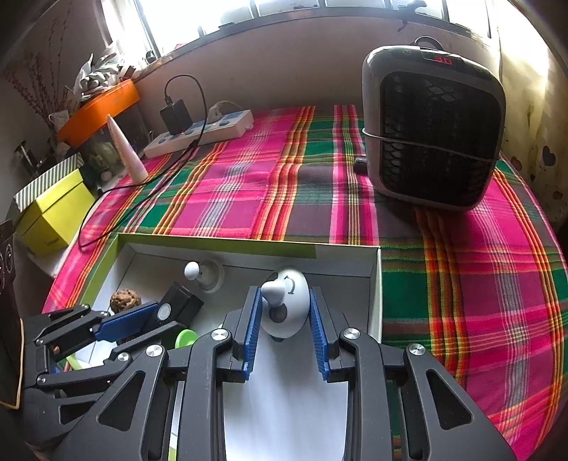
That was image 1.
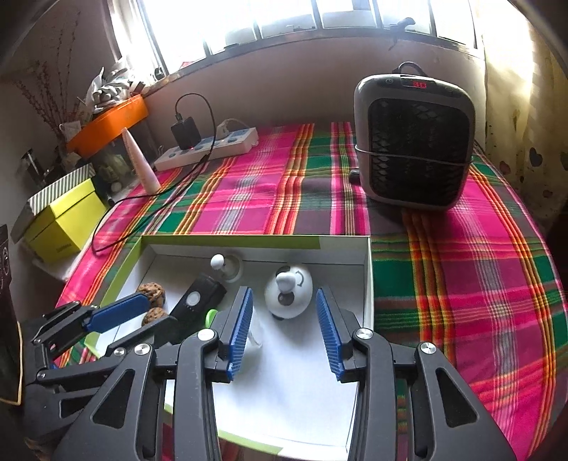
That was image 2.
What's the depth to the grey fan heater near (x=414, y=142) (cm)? Around 14.8 centimetres.
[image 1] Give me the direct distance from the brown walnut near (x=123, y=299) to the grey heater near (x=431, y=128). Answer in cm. Around 26.4 centimetres.
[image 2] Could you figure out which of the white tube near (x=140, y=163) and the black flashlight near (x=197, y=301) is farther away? The white tube.
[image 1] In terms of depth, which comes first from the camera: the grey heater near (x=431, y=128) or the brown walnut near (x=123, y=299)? The grey heater.
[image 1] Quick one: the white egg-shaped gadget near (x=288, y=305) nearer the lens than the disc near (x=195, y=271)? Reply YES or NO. YES.
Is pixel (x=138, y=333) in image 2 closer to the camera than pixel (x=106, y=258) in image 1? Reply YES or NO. YES.
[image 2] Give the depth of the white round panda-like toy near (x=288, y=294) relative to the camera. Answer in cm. Around 14.8 centimetres.
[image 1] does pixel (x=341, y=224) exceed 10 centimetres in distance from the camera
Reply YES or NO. YES.
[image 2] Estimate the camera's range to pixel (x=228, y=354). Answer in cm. Around 7.1 centimetres.
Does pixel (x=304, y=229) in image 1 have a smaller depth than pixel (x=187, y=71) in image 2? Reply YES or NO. YES.
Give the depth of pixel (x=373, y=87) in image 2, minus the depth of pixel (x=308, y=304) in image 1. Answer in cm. 2.7 centimetres.
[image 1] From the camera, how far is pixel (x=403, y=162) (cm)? Around 14.0 centimetres.
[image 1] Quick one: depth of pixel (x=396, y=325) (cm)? Around 11.5 centimetres.
